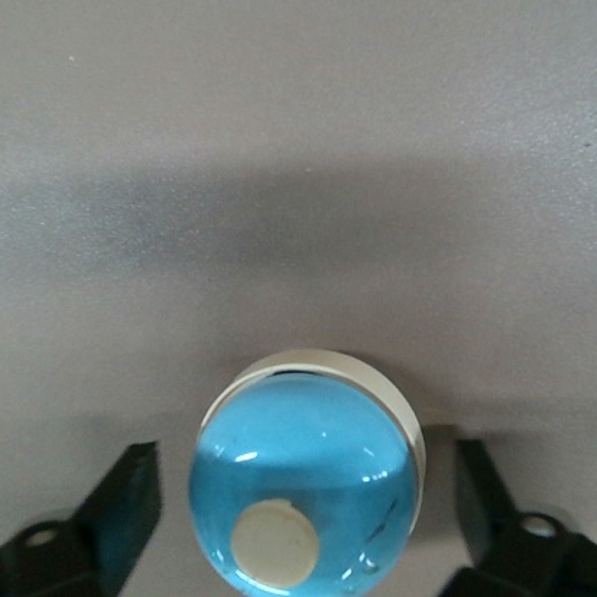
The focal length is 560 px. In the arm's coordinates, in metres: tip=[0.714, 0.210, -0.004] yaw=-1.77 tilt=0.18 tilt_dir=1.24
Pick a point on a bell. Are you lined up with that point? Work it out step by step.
Bell: at (307, 482)
Going straight down, the gripper lands at: (306, 456)
Error right in the image ≈ 0.009 m
Error up in the image ≈ 0.011 m (as if seen from straight overhead; perspective puts the point's pixel below the landing spot)
Image right, in the arm's axes = (cos(yaw), sin(yaw)) = (cos(-1.77), sin(-1.77)) = (-0.198, -0.980)
Image up, in the arm's axes = (-sin(yaw), cos(yaw)) = (0.980, -0.198)
Move = error right × image right + error up × image up = 0.009 × (-0.198, -0.980) + 0.011 × (0.980, -0.198) = (0.009, -0.011) m
New position = tip + move = (0.714, 0.210) + (0.009, -0.011) = (0.723, 0.199) m
Distance to move = √(0.009² + (-0.011)²) = 0.014 m
Lined up (within 0.02 m)? 0.014 < 0.02, so yes
